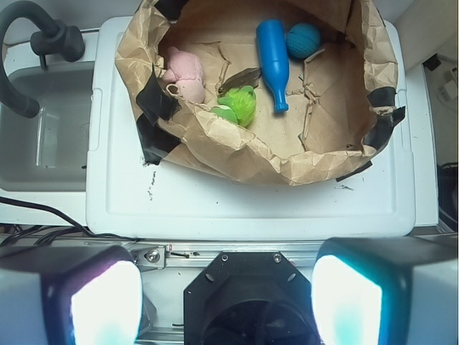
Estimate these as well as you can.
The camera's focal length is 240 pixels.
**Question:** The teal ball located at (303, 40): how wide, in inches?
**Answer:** 1.6

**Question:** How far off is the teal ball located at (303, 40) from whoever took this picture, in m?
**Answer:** 0.267

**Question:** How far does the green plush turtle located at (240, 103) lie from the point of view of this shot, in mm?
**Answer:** 258

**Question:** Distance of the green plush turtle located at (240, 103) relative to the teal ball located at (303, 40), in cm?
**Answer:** 10.8

